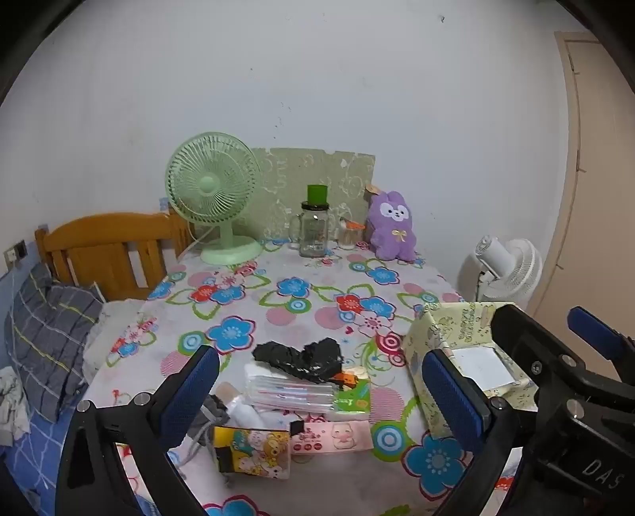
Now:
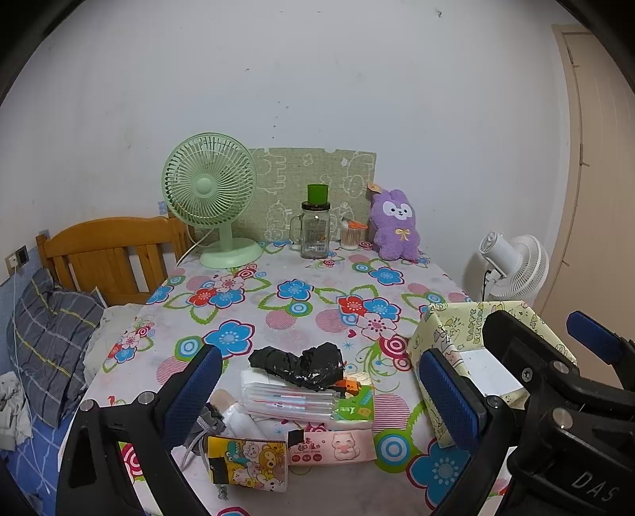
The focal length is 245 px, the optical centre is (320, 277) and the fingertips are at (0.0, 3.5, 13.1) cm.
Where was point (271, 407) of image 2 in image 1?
[275, 398]
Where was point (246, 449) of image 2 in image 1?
[251, 438]
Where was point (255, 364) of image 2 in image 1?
[259, 358]
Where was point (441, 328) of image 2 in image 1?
[434, 326]
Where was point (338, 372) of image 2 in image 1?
[337, 366]
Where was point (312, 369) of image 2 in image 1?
[314, 362]
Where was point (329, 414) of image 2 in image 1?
[329, 405]
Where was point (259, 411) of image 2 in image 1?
[263, 402]
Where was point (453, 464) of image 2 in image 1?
[445, 455]
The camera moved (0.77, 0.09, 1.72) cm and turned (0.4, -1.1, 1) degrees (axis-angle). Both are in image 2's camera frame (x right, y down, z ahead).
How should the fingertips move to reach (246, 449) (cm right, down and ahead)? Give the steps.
Match in image 1: (251, 438)
Lens distortion: too large to triangulate
Depth ≈ 17.2 cm
Right of the camera ≈ -6.6 cm
Down from the camera ≈ 15.4 cm
Offset = (right, down, depth) - fingertips = (-6.6, 15.4, 17.2) - (0.0, 3.5, 13.1) = (-6.6, 11.9, 4.1) cm
Would the fingertips close on that exact spot? no
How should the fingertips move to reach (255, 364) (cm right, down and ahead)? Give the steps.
Match in image 1: (259, 358)
Lens distortion: too large to triangulate
Depth ≈ 25.5 cm
Right of the camera ≈ -7.3 cm
Down from the camera ≈ 9.8 cm
Offset = (right, down, depth) - fingertips = (-7.3, 9.8, 25.5) - (0.0, 3.5, 13.1) = (-7.3, 6.3, 12.4) cm
Would the fingertips close on that exact spot? no
